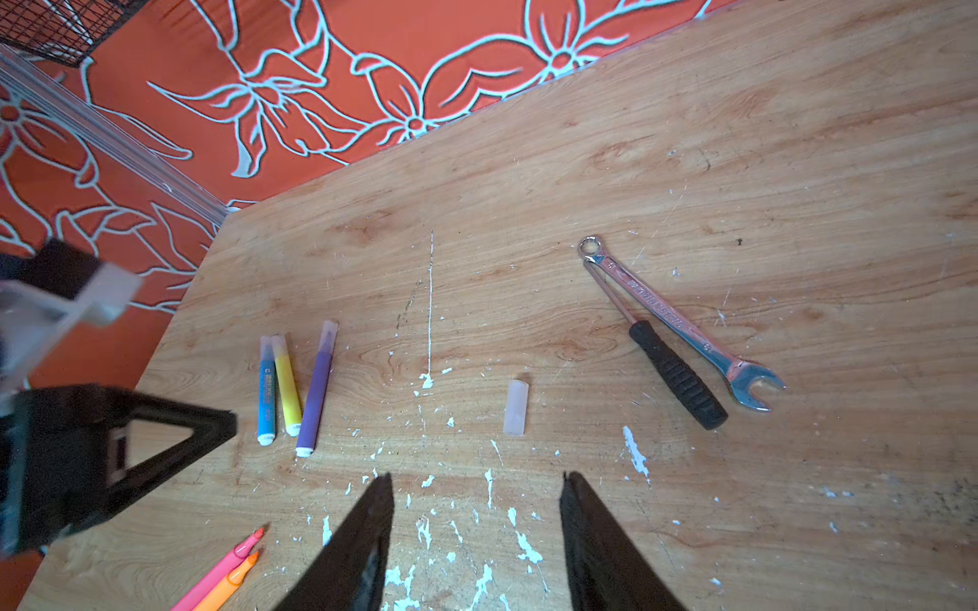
> If the gripper were to line up with the blue pen at x=266, y=367, would it shift left or right?
left
> Required end-effector translation to the pink pen at x=236, y=556?
left 212 mm, down 243 mm, forward 114 mm
> I want to know the distance between the gripper fingertips and the wrench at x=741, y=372.
199 mm
> If the hand keeps moving straight where it points, how far until the fingertips are level with the blue pen at x=266, y=367?
268 mm
